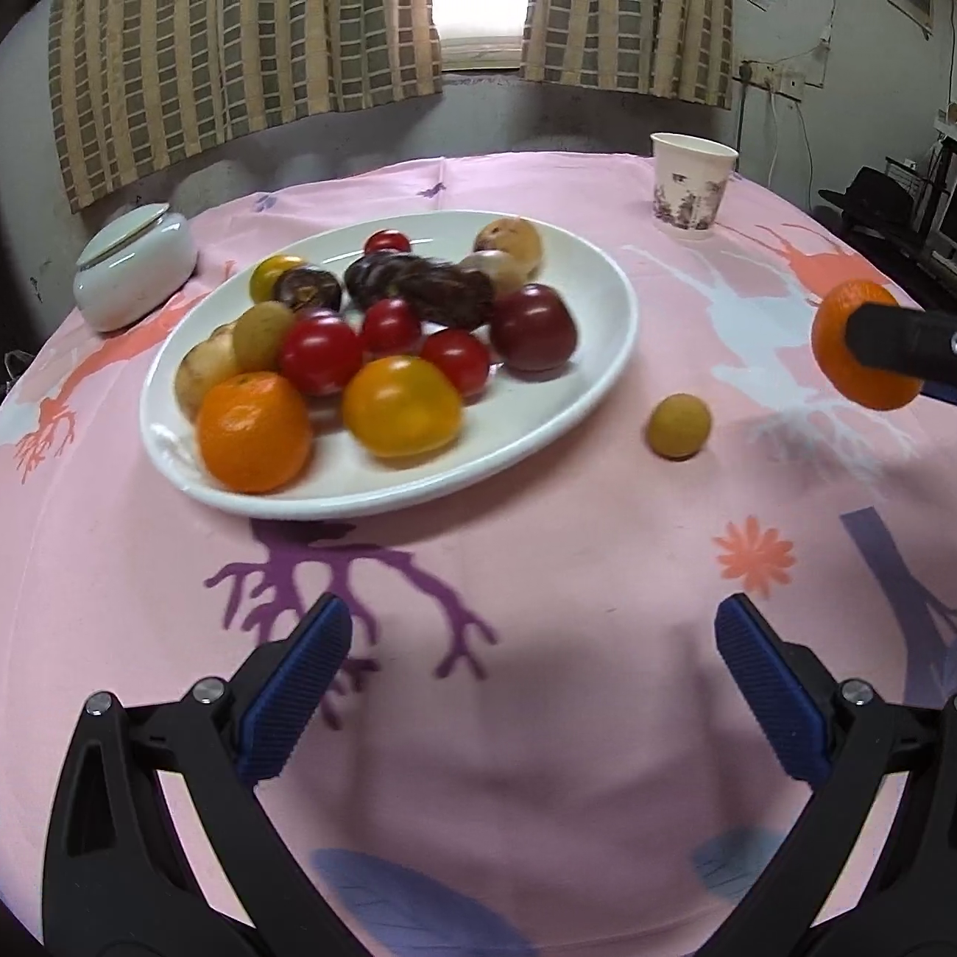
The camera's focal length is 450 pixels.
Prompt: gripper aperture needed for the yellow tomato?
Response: approximately 1.5 inches

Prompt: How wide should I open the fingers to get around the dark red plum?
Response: approximately 1.4 inches

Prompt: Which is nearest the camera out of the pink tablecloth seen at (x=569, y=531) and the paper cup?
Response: the pink tablecloth

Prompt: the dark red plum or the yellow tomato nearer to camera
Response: the yellow tomato

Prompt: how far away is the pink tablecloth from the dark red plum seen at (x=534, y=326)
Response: approximately 3.3 inches

